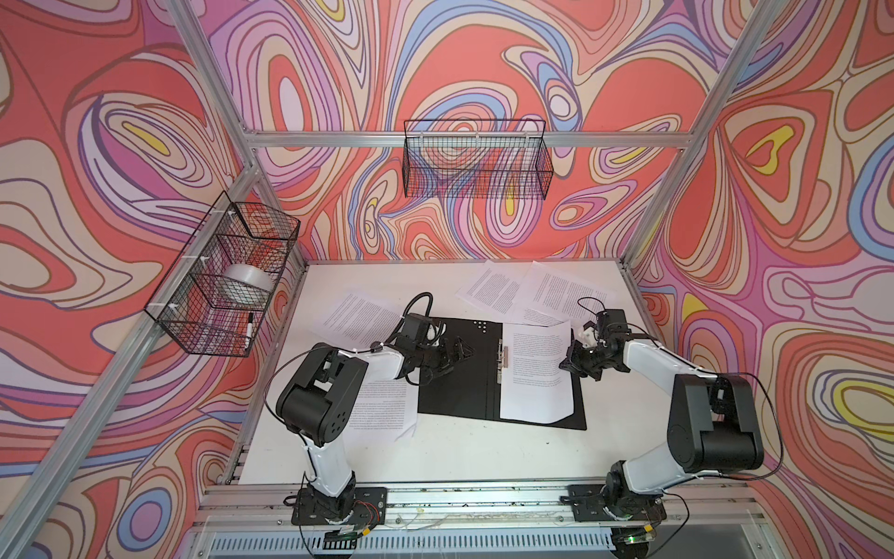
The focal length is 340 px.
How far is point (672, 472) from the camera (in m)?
0.525
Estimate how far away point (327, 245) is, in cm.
122.2
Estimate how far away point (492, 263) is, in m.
1.247
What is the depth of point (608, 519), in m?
0.731
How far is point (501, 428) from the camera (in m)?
0.864
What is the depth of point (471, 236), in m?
1.212
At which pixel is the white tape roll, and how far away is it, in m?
(241, 285), 0.709 m
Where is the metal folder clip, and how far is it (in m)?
(503, 357), 0.978 m
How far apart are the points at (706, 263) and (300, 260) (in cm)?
126.1
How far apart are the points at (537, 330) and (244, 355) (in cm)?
76.6
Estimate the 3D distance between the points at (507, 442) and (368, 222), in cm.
79.8
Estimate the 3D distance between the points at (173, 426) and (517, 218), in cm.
105.2
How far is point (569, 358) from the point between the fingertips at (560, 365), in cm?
11.1
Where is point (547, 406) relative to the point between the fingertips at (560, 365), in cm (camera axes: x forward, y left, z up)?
-4.4, 4.8, -9.8
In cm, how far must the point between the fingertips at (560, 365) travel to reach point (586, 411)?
13.1
